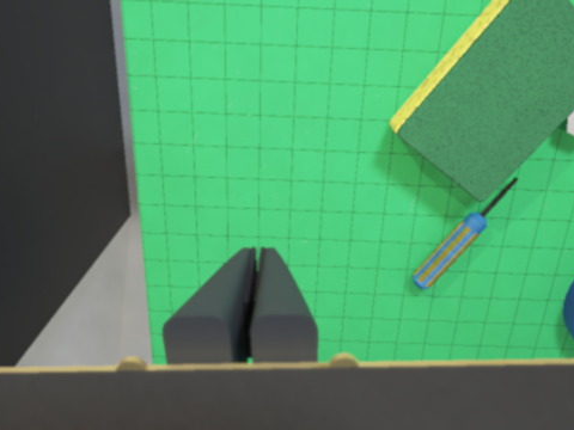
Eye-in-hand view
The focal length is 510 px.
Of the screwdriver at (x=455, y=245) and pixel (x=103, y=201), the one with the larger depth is pixel (x=103, y=201).
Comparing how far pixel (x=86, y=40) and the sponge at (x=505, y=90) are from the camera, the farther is pixel (x=86, y=40).
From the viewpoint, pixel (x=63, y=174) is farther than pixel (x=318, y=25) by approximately 24 in.
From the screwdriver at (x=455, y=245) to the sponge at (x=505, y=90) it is 4 in.
